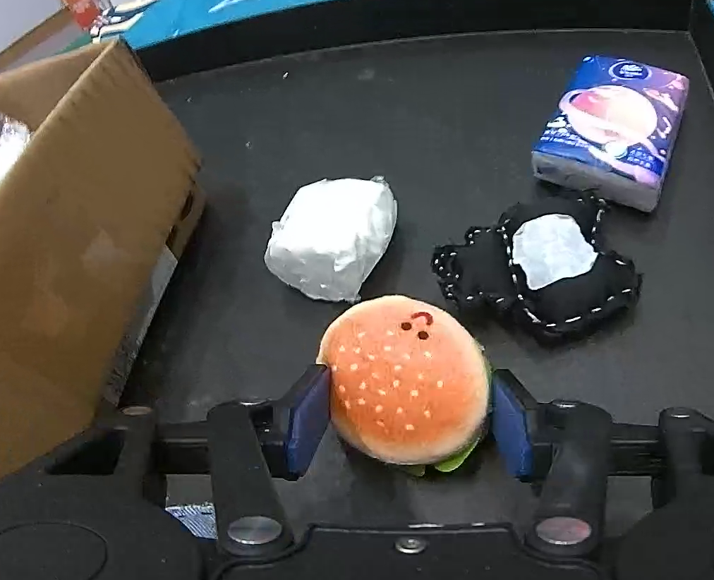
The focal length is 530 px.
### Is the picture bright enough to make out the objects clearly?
Yes, it's well lit

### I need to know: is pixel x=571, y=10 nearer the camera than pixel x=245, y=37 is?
Yes.

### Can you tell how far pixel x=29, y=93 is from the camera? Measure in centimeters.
About 21.0 centimeters from the camera.

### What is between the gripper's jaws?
A plush burger

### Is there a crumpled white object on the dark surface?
Yes, there is

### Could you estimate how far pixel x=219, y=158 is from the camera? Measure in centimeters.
Pixel x=219, y=158 sits about 27.1 centimeters away.

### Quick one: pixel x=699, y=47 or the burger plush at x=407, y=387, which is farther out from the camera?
Looks like pixel x=699, y=47.

